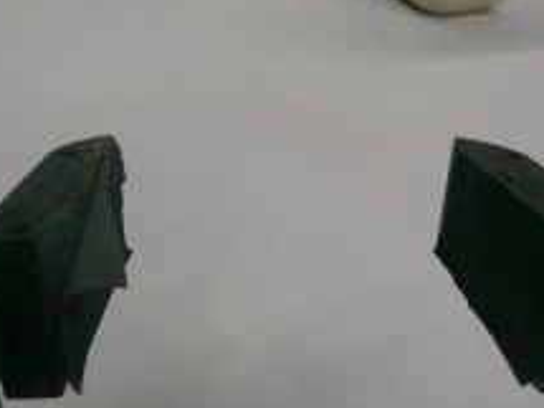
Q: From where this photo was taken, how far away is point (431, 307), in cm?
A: 18.4cm.
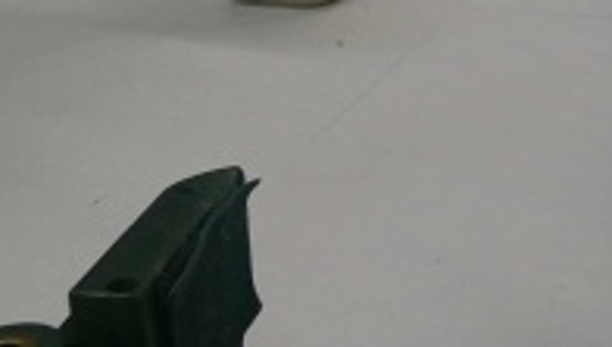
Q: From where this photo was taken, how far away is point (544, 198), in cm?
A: 20.8cm.
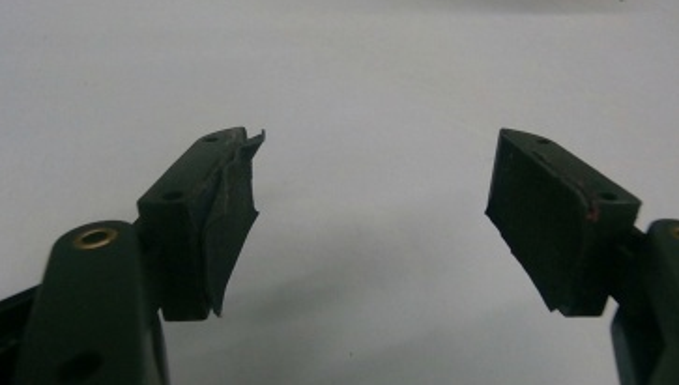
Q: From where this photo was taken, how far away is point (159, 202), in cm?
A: 7.5cm.
